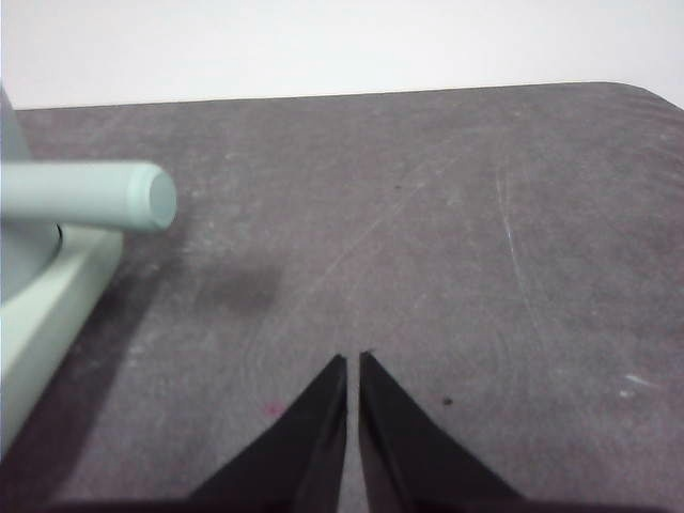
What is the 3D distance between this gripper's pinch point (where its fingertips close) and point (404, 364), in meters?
0.157

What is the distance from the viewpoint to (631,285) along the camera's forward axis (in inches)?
12.87

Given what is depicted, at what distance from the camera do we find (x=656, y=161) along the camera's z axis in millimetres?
483

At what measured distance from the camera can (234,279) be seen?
1.119ft

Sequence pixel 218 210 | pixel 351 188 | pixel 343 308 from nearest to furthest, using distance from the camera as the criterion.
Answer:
pixel 343 308, pixel 218 210, pixel 351 188

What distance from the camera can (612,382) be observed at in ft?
0.857

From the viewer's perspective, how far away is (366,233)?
0.387 meters

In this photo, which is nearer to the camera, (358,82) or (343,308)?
(343,308)

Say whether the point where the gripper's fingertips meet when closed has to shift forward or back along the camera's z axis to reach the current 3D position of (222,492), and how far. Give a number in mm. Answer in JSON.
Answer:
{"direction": "back", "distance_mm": 55}

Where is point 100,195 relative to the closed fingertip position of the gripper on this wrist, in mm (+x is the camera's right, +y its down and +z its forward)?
(-106, -55, 82)

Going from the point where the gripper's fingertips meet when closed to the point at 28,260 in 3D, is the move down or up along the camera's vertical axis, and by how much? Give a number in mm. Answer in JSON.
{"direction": "up", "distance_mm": 27}

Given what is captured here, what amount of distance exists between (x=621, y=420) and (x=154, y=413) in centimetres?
23.6

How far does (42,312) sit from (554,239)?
13.35 inches

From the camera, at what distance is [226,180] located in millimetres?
470

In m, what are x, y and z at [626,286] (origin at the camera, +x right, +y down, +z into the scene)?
(0.186, 0.022, 0.326)

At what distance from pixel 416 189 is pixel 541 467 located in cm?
27.5

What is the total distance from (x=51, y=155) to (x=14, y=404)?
1.336 ft

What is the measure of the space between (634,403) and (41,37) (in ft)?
2.480

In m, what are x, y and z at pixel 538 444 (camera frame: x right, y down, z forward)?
(0.090, 0.091, 0.232)

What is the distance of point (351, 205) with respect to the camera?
16.67 inches

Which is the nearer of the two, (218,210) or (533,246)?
(533,246)

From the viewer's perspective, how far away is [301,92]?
676mm

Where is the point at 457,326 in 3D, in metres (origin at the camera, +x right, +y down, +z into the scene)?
(0.066, 0.044, 0.298)

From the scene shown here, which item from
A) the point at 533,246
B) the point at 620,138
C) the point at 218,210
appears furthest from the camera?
the point at 620,138

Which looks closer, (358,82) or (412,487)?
(412,487)

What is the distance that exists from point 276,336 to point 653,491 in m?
0.204

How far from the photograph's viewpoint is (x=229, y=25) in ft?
2.060
